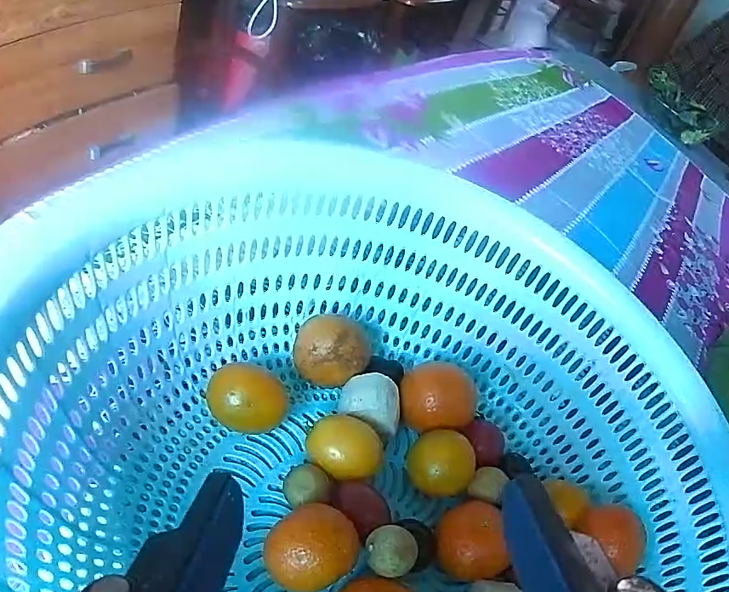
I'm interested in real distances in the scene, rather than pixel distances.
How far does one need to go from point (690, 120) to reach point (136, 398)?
1.157m

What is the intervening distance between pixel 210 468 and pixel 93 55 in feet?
2.943

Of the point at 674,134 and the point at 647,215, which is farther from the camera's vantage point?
the point at 674,134

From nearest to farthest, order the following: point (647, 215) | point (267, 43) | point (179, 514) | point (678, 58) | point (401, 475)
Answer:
point (179, 514), point (401, 475), point (647, 215), point (267, 43), point (678, 58)

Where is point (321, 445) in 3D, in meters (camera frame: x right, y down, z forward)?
(-0.020, 0.070, 0.238)

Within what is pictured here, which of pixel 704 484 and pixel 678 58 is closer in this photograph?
pixel 704 484

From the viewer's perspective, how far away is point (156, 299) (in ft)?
0.721

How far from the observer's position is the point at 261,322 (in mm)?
272

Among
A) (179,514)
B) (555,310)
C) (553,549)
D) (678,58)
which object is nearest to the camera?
(553,549)

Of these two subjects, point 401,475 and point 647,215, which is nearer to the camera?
point 401,475

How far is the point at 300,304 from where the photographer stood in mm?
283

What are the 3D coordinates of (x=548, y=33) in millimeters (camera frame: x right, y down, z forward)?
(1419, -2104, 3570)

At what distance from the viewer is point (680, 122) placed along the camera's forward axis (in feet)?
3.106

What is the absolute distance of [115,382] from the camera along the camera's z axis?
0.684 ft

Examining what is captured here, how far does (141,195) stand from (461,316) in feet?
0.643

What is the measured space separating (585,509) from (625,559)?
1.40 inches

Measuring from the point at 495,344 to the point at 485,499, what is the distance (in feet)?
0.317

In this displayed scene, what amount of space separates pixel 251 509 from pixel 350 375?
3.41 inches

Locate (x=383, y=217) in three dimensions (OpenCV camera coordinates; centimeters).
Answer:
(1.0, -4.2, 27.6)

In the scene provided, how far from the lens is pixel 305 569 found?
0.607 feet

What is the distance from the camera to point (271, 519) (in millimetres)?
226

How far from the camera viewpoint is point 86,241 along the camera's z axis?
17.1 centimetres

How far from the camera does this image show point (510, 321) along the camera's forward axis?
29.9cm
